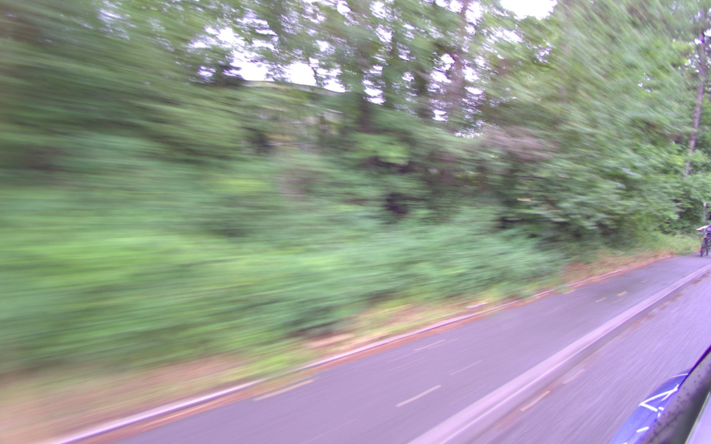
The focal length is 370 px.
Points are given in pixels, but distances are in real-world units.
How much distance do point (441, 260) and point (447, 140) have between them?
2.22m

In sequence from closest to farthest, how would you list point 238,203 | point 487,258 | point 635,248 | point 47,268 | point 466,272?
point 47,268, point 238,203, point 487,258, point 466,272, point 635,248

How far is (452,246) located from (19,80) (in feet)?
19.2

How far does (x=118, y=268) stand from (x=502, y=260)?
17.3ft

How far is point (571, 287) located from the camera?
23.6 feet

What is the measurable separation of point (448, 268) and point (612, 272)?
6230 mm

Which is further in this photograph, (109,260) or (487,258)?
(487,258)

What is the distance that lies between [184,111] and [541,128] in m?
9.07

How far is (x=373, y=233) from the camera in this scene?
280 inches

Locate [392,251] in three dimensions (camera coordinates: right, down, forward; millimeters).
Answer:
(581, 444, 5808)

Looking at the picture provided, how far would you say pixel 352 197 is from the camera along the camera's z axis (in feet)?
26.0

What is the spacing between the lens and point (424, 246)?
18.1 feet

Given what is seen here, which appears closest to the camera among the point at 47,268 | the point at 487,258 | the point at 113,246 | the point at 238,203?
the point at 47,268

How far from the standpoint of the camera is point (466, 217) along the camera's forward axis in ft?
22.5

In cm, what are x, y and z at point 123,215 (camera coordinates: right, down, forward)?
(-210, -5, 337)

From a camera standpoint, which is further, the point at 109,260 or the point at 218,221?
the point at 218,221

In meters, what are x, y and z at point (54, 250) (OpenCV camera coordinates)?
(-2.39, 0.22, 2.95)

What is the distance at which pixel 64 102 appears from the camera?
15.3 ft

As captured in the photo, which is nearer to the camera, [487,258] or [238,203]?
[238,203]

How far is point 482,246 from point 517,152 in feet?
8.89

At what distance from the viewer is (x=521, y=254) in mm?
6271

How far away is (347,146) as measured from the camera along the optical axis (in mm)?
9592

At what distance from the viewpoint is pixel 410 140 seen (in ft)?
32.5
